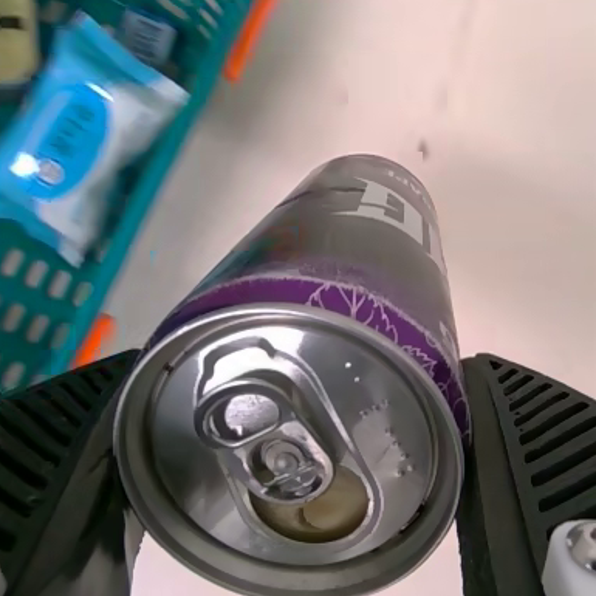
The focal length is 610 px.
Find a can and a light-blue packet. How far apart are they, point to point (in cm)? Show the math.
Can: at (291, 424), depth: about 9.1 cm
Light-blue packet: at (98, 107), depth: about 38.4 cm
Difference in the image plane: about 21.3 cm
Depth difference = 38.4 - 9.1 = 29.3 cm
Straight-line distance = sqrt(difference in the image plane^2 + depth difference^2) = sqrt(21.3^2 + 29.3^2) = 36.2 cm
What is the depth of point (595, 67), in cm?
40.2
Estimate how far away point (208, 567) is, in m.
0.101
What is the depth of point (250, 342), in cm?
9.2
